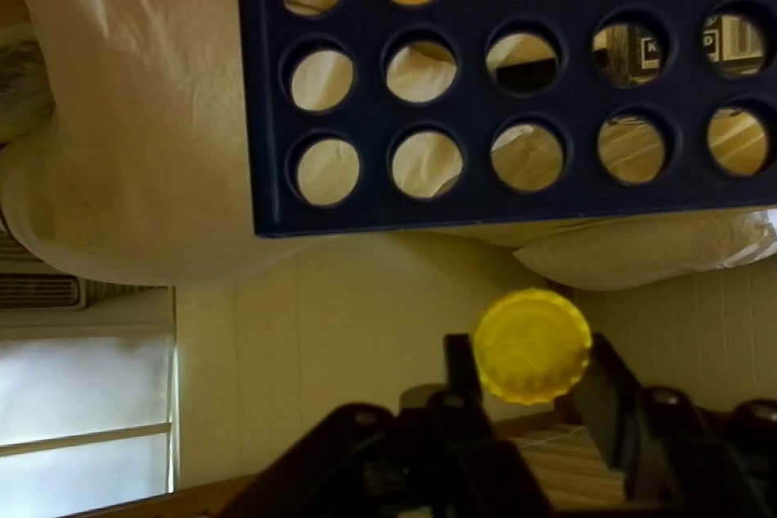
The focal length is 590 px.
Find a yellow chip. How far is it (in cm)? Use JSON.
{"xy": [532, 338], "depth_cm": 15.9}
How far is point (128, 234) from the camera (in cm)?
50.9
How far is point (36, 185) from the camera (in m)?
0.530
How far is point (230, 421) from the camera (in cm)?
133.6
